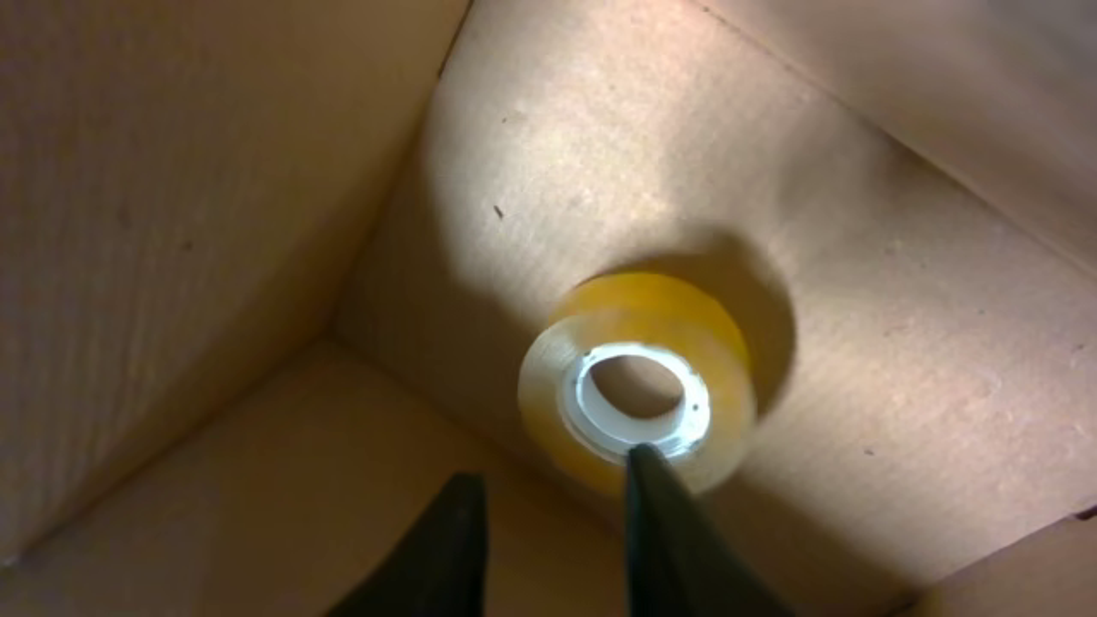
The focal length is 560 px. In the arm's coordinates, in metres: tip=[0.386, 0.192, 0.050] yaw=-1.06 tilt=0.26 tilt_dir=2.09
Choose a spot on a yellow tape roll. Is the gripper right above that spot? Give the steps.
Yellow tape roll: pixel (645, 316)
Going straight down, the gripper lands at: (591, 380)
Error right in the picture: about 0.011 m
Error up in the picture: about 0.019 m
Picture right, in the arm's axes = (cos(yaw), sin(yaw)) = (cos(-1.06), sin(-1.06)) = (0.489, -0.872)
Picture up, in the arm's axes = (-sin(yaw), cos(yaw)) = (0.872, 0.489)
Move = error right * picture right + error up * picture up = 0.011 * (0.489, -0.872) + 0.019 * (0.872, 0.489) = (0.022, 0.000) m
Target = tip + move = (0.386, 0.192) + (0.022, 0.000) = (0.408, 0.192) m
Length of the move = sqrt(0.022^2 + 0.000^2) = 0.022 m
Lined up (within 0.02 m)? 0.022 >= 0.02, so no
